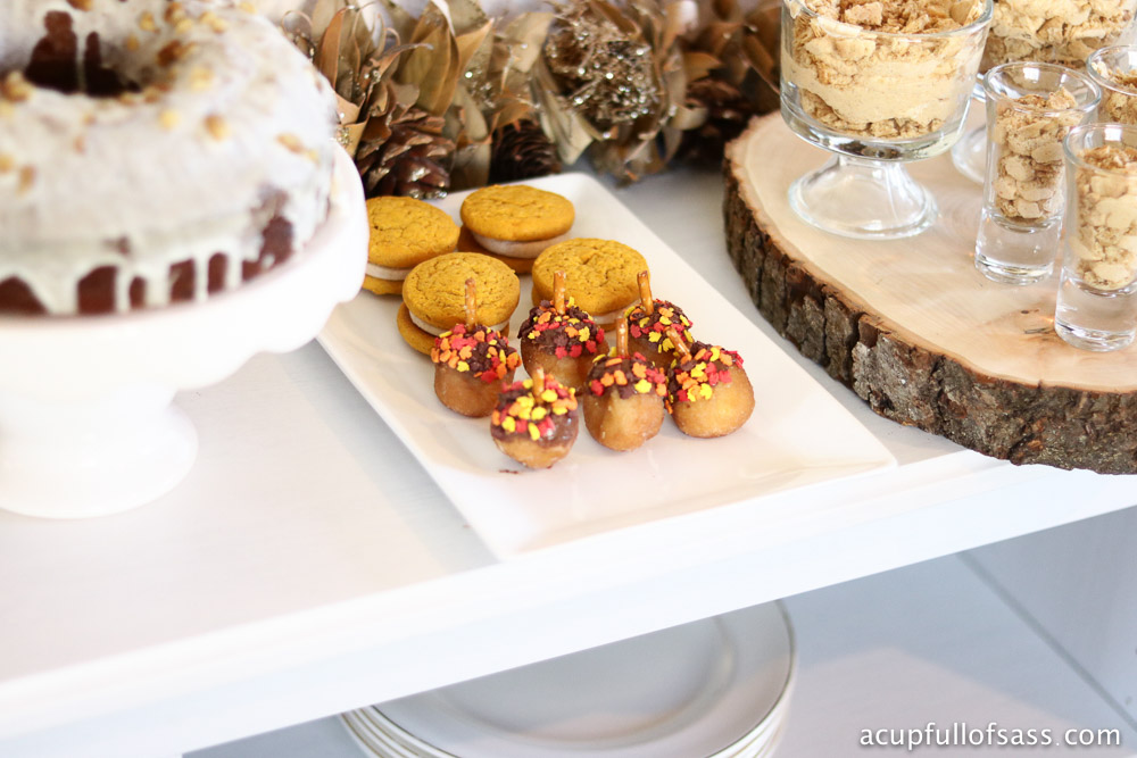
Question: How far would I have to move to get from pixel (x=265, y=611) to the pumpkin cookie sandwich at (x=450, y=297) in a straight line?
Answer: 18 centimetres.

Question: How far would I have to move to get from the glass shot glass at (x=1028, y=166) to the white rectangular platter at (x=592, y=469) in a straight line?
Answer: 25 centimetres.

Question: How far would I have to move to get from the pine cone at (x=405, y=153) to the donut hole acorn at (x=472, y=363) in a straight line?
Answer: 18 centimetres.

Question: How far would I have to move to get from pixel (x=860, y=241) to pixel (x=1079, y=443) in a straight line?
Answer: 16 centimetres.

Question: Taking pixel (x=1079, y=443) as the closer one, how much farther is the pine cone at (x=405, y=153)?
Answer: 12 centimetres.

